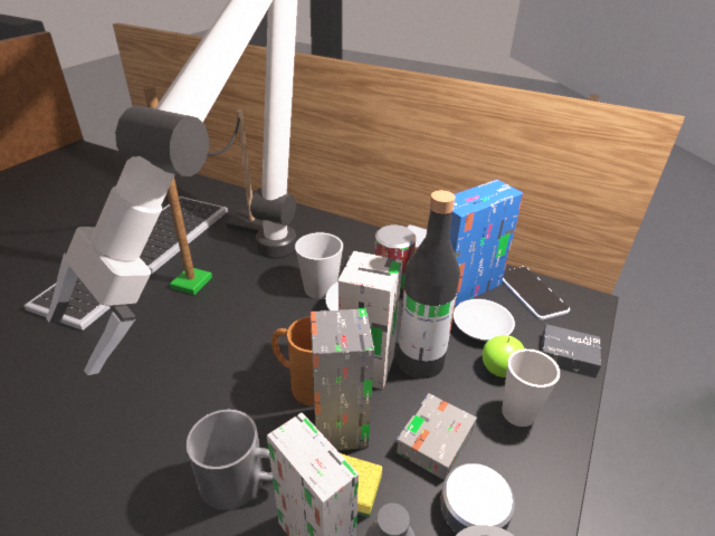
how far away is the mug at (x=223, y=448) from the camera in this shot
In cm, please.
Approximately 67.2 centimeters.
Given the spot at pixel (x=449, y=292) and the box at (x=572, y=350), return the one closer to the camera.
The spot at pixel (x=449, y=292).
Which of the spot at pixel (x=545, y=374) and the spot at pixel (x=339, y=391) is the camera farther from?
The spot at pixel (x=545, y=374).
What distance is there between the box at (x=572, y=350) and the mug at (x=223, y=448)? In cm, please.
Approximately 55.0 centimeters.
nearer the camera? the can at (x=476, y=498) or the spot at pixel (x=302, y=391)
The can at (x=476, y=498).
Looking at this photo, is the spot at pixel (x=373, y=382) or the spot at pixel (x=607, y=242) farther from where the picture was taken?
The spot at pixel (x=607, y=242).
